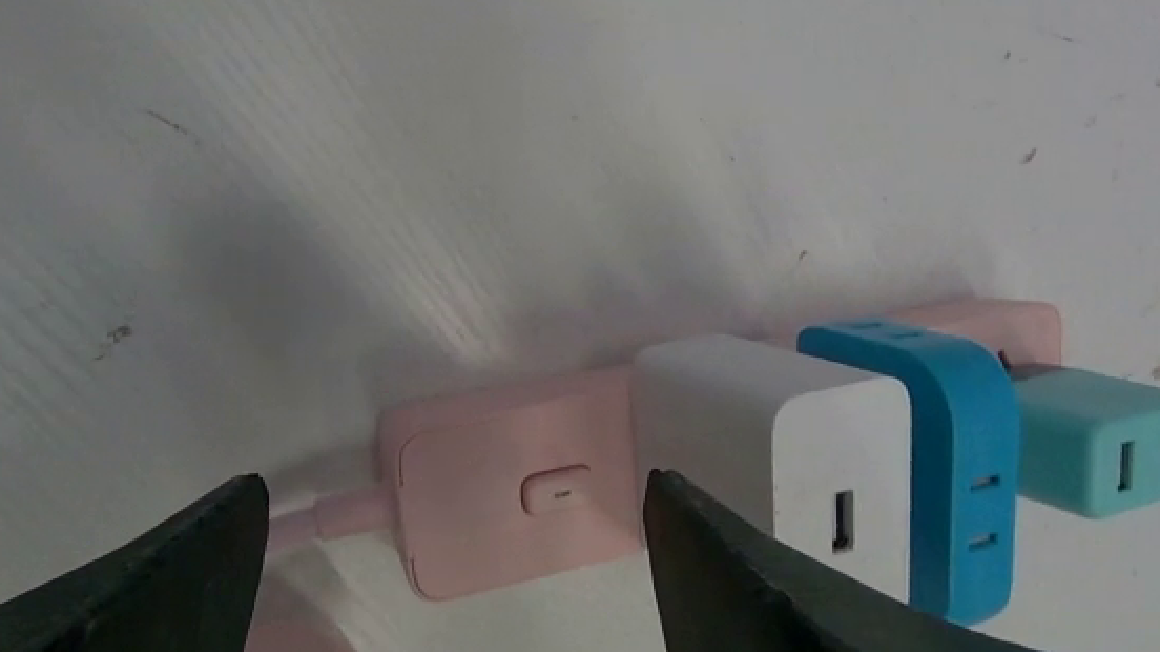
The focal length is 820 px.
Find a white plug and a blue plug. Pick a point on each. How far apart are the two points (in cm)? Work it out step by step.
White plug: at (795, 438), depth ≈ 14.6 cm
Blue plug: at (963, 400), depth ≈ 15.8 cm
Offset in the image plane ≈ 3.8 cm
Depth offset = 15.8 - 14.6 = 1.2 cm
Straight-line distance = √(offset in the image plane² + depth offset²) = √(3.8² + 1.2²) = 4.0 cm
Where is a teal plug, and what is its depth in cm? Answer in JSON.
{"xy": [1089, 425], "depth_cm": 18.9}
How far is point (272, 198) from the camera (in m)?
0.190
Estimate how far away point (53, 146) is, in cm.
17.4
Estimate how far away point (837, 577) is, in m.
0.095
